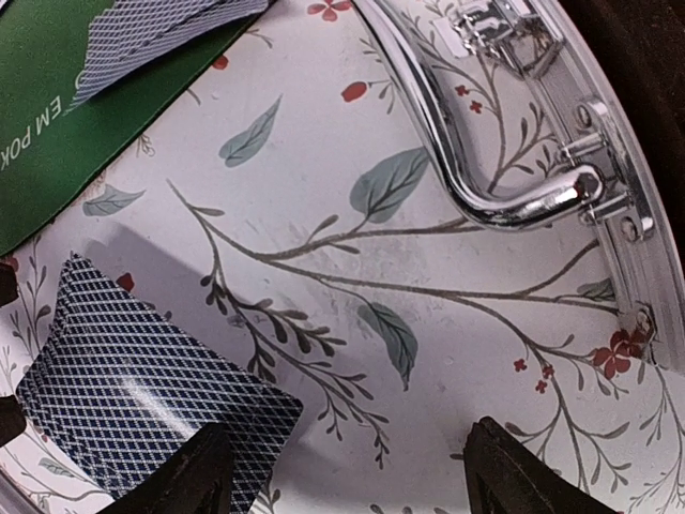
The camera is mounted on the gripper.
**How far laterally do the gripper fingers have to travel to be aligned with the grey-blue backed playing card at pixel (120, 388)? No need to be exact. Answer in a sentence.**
To be in line with the grey-blue backed playing card at pixel (120, 388), the fingertips should slide 7 cm to the left.

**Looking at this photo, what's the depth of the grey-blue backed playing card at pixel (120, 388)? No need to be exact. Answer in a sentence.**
From where the picture was taken, the grey-blue backed playing card at pixel (120, 388) is about 10 cm away.

